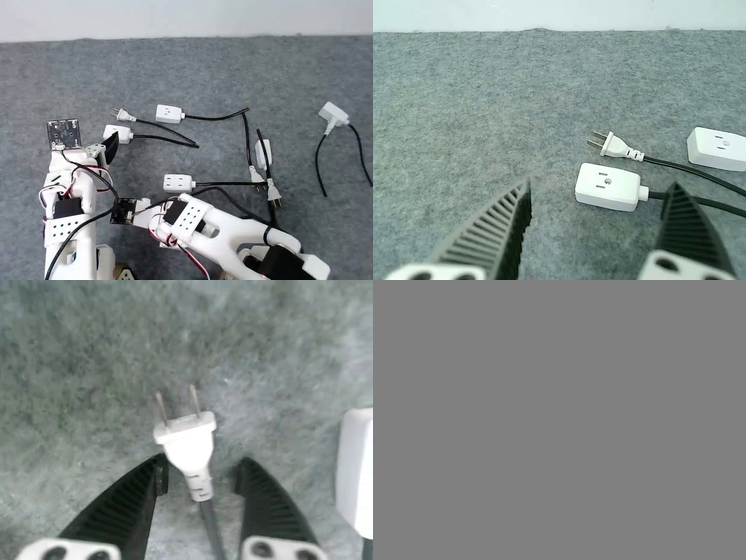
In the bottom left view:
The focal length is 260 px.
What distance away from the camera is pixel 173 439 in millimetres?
111

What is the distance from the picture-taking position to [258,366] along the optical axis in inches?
4.17

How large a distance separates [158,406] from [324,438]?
0.08 m

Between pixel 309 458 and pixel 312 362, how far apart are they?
0.04m

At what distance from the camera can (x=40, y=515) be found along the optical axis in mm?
132

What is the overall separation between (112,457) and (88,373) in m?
0.04

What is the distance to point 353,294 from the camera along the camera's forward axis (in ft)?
0.32

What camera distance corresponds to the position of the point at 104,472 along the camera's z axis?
0.12 metres

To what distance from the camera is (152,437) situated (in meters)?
0.12

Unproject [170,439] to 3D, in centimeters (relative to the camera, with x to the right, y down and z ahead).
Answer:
(-0.9, 0.8, 11.1)

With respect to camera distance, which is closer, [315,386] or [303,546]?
[303,546]

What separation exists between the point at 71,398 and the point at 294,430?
9.7 cm

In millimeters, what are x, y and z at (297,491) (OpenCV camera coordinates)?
(52, 35, 131)

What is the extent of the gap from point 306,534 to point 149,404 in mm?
74

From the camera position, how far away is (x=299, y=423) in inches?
4.58

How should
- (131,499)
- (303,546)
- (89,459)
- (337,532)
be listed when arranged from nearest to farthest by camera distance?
(303,546)
(131,499)
(89,459)
(337,532)

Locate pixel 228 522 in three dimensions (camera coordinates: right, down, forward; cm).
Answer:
(1.9, 5.3, 13.6)

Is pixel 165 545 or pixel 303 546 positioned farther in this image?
pixel 165 545

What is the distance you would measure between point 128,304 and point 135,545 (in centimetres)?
8.4

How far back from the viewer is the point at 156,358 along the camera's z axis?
104mm

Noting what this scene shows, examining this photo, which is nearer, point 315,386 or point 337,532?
point 315,386

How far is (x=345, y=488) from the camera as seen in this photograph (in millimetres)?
126

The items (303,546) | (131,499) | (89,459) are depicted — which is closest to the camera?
(303,546)
